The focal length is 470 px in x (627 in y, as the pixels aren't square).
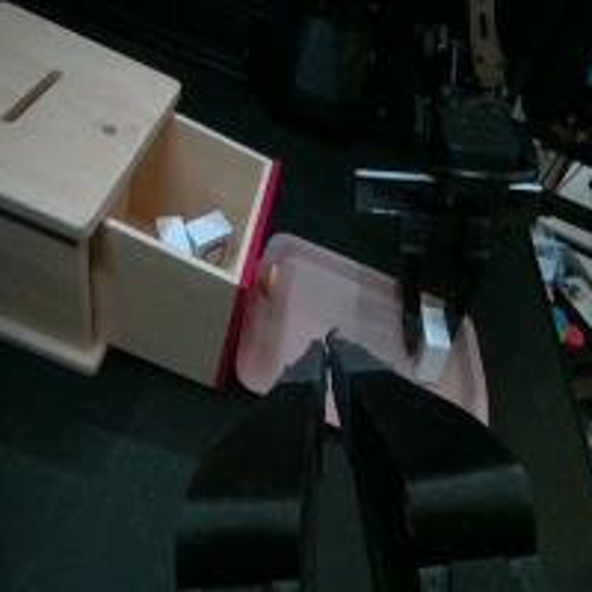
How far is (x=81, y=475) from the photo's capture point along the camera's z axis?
1.033 ft

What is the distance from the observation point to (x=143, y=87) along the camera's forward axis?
38.4cm

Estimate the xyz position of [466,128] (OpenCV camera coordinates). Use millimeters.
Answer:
(125, -93, 334)

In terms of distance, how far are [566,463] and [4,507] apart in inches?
18.18

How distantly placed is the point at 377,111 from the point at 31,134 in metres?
0.47

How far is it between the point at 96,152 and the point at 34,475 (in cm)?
16.5

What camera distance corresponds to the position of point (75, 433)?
32.9 centimetres

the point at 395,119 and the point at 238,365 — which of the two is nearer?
the point at 238,365

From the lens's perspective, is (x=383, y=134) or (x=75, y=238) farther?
(x=383, y=134)

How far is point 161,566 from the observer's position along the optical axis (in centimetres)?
29.5

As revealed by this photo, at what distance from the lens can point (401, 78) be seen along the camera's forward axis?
29.16 inches

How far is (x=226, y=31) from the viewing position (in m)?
0.69

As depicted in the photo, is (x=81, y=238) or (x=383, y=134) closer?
(x=81, y=238)

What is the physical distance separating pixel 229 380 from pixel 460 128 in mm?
232

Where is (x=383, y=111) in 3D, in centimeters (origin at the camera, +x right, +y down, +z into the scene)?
(12.9, -20.6, 67.8)

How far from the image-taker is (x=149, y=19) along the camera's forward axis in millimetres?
655

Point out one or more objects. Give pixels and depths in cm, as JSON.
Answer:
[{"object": "open box drawer", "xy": [193, 232], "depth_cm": 39.7}]

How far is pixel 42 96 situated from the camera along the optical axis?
347 millimetres
